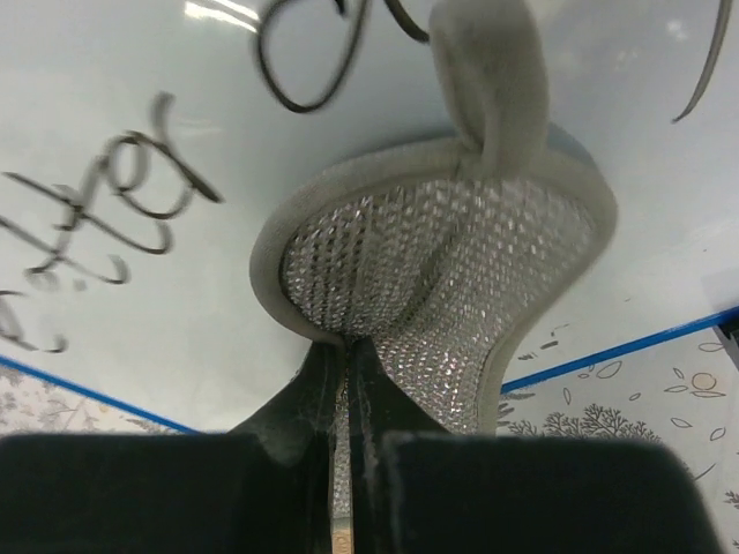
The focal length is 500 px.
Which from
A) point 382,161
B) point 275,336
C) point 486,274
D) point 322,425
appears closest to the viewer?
point 322,425

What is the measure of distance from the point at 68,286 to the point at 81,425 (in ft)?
0.961

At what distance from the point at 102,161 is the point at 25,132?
0.053 ft

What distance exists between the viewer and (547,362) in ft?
0.608

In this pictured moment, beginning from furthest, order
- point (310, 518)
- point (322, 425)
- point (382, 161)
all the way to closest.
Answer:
point (382, 161), point (322, 425), point (310, 518)

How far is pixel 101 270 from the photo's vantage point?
0.470 feet

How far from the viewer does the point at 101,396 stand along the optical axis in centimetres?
20.7

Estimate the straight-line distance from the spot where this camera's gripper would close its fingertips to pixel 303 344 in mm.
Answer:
30

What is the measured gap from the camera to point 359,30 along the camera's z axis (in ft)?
0.294

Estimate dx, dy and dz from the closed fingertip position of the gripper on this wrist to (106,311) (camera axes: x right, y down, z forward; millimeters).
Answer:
(-78, -9, 10)

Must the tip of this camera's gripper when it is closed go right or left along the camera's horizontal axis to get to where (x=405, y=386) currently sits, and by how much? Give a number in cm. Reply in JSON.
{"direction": "right", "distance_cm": 1.8}

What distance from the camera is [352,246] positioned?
0.110 m

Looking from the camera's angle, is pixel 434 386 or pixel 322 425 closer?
pixel 322 425

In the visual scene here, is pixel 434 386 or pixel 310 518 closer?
pixel 310 518

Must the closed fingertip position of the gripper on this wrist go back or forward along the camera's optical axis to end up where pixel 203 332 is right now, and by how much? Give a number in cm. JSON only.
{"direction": "forward", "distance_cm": 2.0}

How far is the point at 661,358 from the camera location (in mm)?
197

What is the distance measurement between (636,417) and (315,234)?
0.168 meters

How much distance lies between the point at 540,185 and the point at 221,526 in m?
0.098

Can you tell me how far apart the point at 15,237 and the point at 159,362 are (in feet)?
0.233

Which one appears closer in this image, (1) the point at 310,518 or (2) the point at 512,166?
(1) the point at 310,518

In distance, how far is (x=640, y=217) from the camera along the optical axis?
12.7 centimetres

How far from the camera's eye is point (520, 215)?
4.45 inches

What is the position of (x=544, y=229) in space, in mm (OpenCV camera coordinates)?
(40, -11, 118)

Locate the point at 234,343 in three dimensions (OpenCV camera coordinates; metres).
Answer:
(-0.048, 0.023, 0.174)

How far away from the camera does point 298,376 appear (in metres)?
0.108

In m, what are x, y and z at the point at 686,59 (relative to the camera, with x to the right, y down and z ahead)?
(0.058, -0.040, 0.093)

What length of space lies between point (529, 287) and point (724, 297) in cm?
6.9
